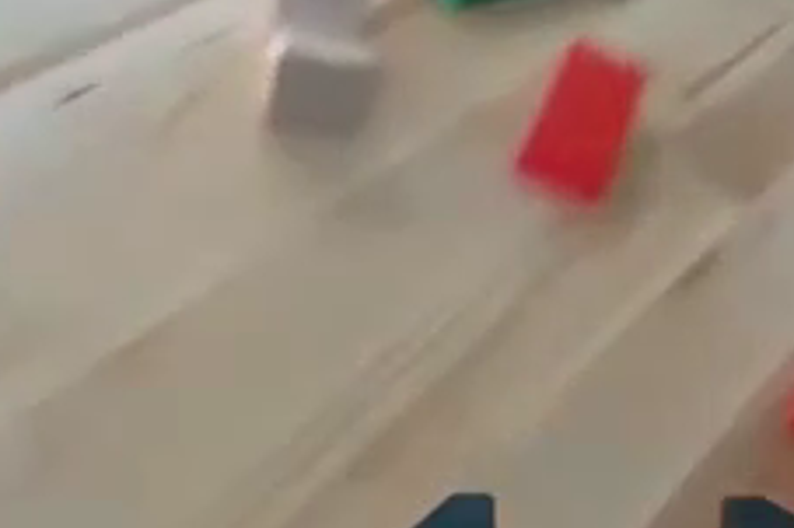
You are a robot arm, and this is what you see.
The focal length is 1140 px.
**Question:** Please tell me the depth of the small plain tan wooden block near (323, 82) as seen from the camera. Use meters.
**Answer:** Approximately 0.348 meters.

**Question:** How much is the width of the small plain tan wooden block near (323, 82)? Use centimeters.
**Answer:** Approximately 3.2 centimeters.

